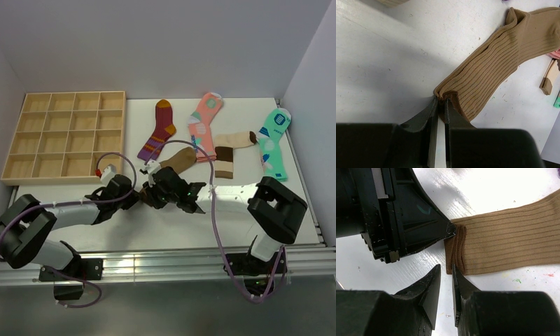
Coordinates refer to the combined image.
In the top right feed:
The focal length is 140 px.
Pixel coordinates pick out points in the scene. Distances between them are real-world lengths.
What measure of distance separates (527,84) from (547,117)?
27.4cm

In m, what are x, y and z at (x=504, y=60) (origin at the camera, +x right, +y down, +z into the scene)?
(0.083, -0.036, 0.198)

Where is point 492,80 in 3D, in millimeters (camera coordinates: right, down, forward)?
(65, -7, 198)

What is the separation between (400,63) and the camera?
0.119 m

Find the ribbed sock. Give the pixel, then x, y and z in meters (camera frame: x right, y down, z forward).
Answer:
[497,63], at (0.070, -0.030, 0.192)

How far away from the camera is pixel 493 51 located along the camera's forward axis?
181 millimetres

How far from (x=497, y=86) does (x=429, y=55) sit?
5.06 inches

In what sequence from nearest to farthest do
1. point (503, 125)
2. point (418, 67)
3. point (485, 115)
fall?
point (418, 67), point (485, 115), point (503, 125)

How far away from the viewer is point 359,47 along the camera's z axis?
0.322ft

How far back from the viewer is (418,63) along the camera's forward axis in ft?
0.425

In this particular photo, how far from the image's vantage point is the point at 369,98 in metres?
0.112

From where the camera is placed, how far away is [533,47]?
0.234 meters

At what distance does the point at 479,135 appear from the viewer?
0.033 meters

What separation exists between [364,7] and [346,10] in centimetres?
1.1

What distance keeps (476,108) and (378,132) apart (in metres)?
0.171

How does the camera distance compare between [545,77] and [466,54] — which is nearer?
[466,54]

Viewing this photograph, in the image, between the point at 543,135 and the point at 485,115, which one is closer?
the point at 485,115

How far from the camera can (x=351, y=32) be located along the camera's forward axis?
0.093 m
